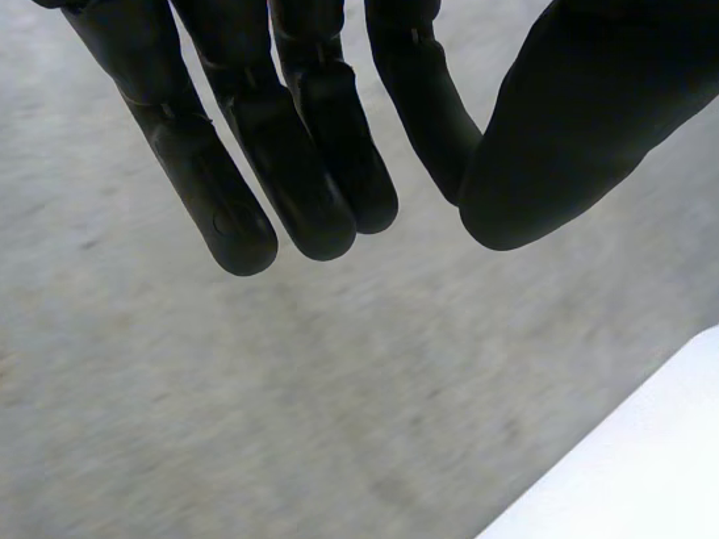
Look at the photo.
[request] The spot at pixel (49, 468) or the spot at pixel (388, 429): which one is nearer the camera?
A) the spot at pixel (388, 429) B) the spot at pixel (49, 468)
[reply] B
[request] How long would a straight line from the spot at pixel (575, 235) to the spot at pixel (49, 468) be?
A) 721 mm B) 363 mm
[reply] A
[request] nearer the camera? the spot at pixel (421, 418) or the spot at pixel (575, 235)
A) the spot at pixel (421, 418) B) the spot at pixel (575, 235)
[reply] A
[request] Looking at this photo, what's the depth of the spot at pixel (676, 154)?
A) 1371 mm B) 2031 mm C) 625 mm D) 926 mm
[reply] D
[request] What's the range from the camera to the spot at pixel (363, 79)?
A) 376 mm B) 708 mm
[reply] B
